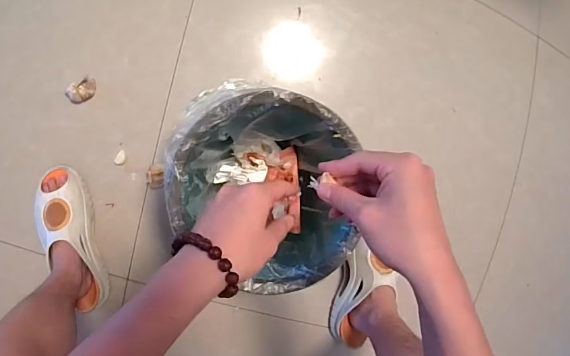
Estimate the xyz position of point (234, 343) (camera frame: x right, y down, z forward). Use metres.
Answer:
(-0.098, 0.350, 0.826)

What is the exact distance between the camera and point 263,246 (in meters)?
0.356

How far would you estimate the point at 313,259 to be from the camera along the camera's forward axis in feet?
1.891

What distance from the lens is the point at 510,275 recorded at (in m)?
0.875

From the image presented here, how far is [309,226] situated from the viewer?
669 millimetres

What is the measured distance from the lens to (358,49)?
0.799 m

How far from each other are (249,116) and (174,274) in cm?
27.8

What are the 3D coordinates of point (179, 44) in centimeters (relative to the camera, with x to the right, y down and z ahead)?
(-19.2, -25.9, 74.7)

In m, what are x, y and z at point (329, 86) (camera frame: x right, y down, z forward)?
(0.091, -0.178, 0.797)

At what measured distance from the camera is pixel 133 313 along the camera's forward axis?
27.6cm

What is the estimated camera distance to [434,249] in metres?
0.301

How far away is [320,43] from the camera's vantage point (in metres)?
0.788

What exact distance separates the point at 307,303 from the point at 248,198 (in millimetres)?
541

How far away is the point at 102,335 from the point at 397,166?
0.855ft

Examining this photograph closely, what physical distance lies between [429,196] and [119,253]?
641 millimetres

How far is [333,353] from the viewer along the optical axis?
0.854 m
